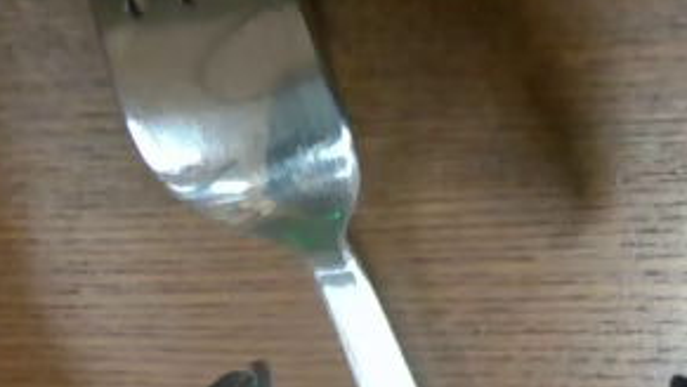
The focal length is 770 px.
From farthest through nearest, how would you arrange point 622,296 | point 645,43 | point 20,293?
point 20,293, point 622,296, point 645,43

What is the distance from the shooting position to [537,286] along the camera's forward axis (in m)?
0.118

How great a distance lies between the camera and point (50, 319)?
5.57 inches

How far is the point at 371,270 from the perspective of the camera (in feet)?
0.401

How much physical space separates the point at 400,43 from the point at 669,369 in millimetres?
70

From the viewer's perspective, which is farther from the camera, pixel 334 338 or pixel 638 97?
pixel 334 338

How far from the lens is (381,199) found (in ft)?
0.378

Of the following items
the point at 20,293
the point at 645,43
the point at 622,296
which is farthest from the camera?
the point at 20,293

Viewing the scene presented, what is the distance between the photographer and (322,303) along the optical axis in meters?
0.128

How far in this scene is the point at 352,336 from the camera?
0.415 feet

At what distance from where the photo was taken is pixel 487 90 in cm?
10.3

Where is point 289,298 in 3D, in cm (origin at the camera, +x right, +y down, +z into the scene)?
(-0.8, 1.7, 12.8)

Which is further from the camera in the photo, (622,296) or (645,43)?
(622,296)

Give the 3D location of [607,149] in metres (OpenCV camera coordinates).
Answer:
(0.037, -0.006, 0.103)

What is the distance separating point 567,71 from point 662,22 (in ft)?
0.045

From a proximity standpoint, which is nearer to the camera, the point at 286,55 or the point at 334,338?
the point at 286,55

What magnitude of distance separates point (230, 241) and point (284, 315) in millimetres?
16

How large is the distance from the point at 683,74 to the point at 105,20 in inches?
2.97

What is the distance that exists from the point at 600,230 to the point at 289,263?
0.049m

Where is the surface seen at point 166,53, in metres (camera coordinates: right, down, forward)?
(-0.022, -0.018, 0.100)

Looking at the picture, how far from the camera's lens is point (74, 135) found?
12.1cm

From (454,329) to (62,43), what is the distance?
0.073 m

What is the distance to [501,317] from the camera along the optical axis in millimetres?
122
